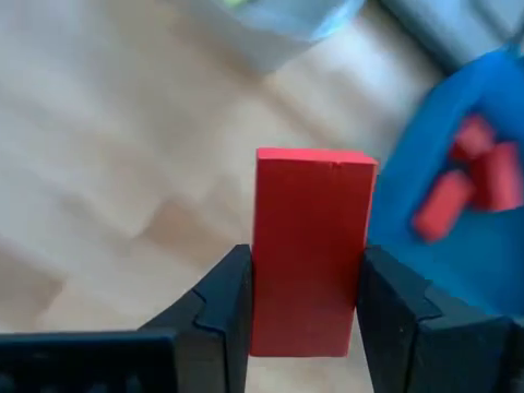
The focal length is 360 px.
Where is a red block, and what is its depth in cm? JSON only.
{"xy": [316, 183], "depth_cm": 8.4}
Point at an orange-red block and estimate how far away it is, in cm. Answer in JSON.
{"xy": [495, 169], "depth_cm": 31.9}
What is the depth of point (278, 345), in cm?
9.7
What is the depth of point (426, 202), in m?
0.311
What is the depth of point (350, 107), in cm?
30.4
